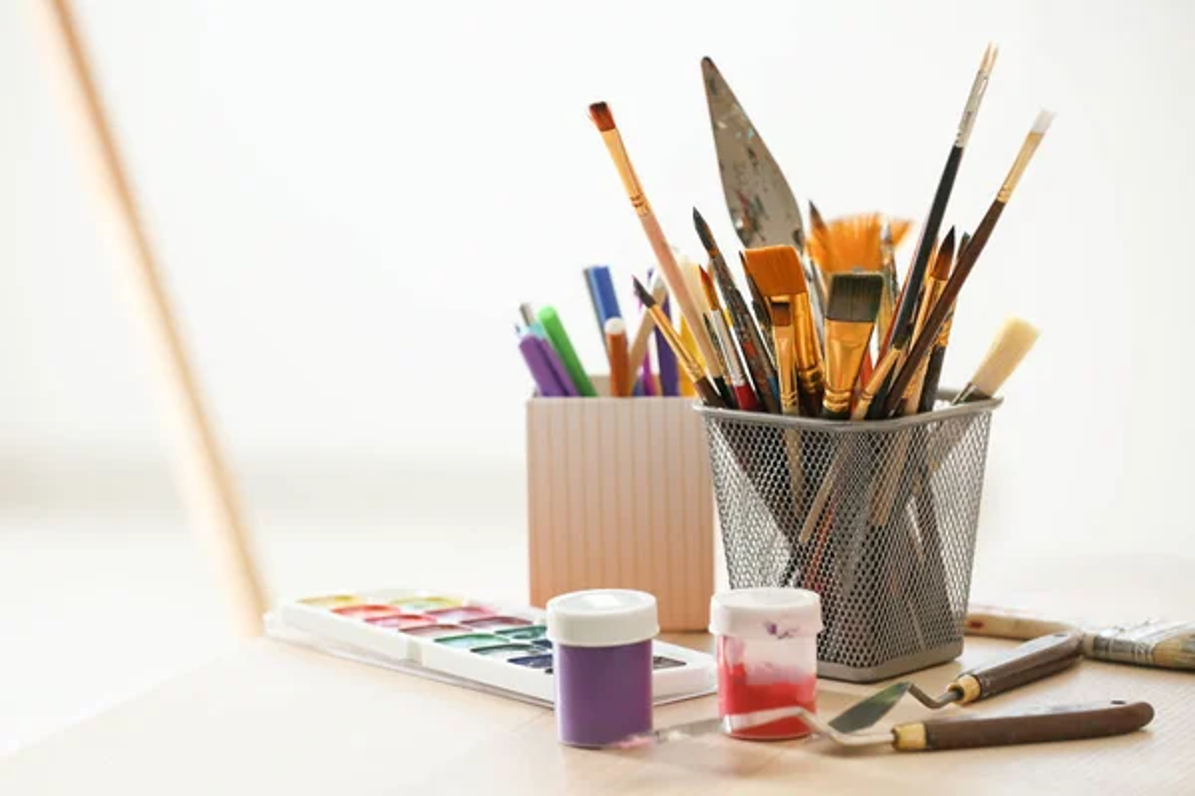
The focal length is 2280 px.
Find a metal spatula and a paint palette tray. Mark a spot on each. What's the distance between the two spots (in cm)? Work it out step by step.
Metal spatula: at (937, 729), depth ≈ 69.0 cm
Paint palette tray: at (463, 641), depth ≈ 78.6 cm
Gap in the image plane ≈ 15.0 cm
Depth gap = 78.6 - 69.0 = 9.6 cm
Total distance = sqrt(gap in the image plane^2 + depth gap^2) = sqrt(15.0^2 + 9.6^2) = 17.8 cm
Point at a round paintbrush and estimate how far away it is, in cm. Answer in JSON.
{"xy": [964, 267], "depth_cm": 75.3}
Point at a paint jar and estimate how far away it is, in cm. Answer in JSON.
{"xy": [602, 663], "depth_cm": 70.4}
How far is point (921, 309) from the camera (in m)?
0.766
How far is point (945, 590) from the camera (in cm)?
79.6
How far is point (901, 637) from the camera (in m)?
0.781
